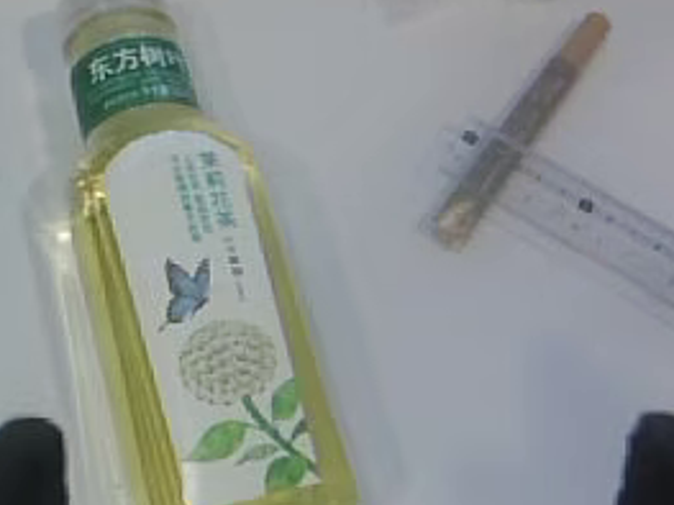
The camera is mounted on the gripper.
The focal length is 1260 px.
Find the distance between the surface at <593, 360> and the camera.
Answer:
45.6 centimeters
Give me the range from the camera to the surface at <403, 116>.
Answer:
48.7 centimeters
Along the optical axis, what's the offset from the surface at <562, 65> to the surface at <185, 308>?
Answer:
-13.5 centimeters
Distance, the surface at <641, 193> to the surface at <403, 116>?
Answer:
9.8 centimeters
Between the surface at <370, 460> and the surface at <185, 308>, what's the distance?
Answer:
9.4 centimeters
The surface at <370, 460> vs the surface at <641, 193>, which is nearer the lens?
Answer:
the surface at <370, 460>
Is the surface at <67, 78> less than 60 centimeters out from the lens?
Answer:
yes
